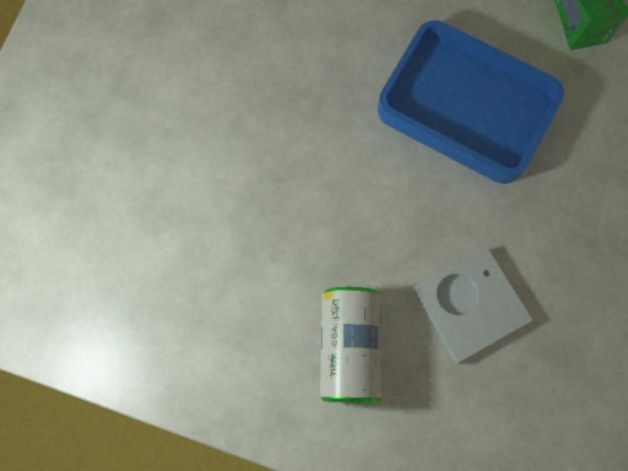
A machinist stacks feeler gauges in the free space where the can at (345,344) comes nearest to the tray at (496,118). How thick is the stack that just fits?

19.5 cm.

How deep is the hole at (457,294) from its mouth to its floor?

1.3 cm.

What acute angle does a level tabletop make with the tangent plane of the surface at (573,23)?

90°.

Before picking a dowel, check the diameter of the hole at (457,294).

4.9 cm.

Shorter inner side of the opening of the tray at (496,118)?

12.5 cm.

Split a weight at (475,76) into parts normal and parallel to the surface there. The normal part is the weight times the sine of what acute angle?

90°.

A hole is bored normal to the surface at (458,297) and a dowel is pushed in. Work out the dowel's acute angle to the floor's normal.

0°.

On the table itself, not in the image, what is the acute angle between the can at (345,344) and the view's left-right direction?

89°.

